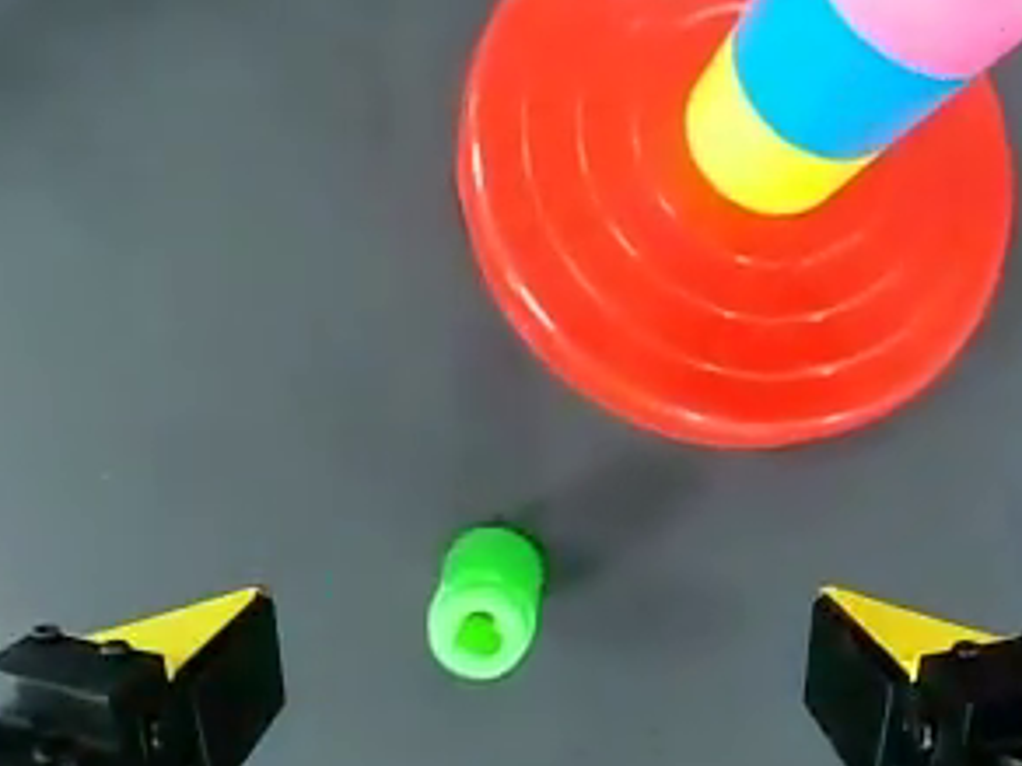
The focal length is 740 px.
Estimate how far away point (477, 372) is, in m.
0.209
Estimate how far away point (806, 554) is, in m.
0.207
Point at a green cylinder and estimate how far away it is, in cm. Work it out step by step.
Location: (488, 596)
Edges: (431, 592), (541, 614)
Size in the image = sqrt((541 - 431)**2 + (614 - 592)**2) = 112 px
Physical size ~ 2.5 cm
Distance from the camera = focal length * physical size / size in the image = 740 * 2.5 / 112 = 16.5 cm
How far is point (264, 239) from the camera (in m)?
0.210
